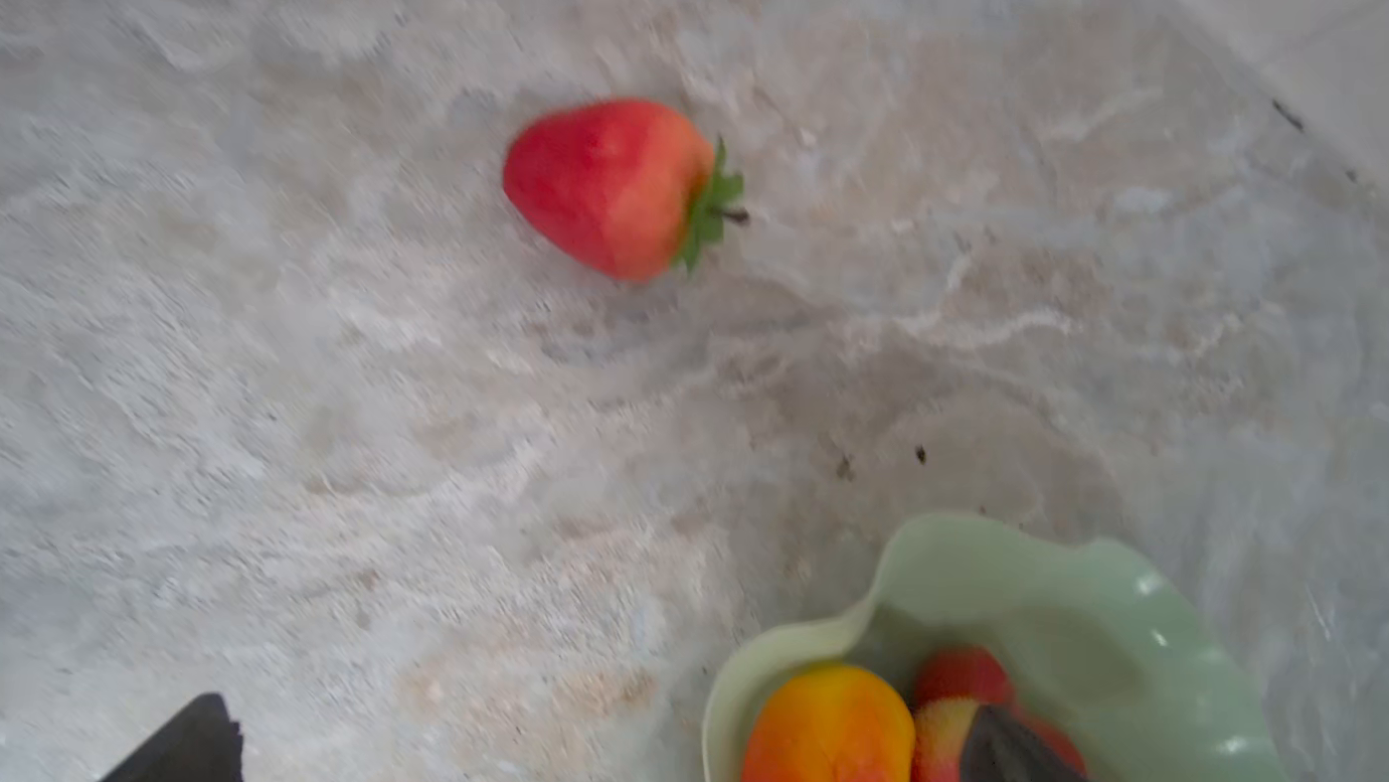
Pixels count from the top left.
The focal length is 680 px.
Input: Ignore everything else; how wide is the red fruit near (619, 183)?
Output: roughly 0.070 meters
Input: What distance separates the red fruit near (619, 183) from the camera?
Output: roughly 0.216 meters
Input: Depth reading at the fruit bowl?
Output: roughly 0.239 meters
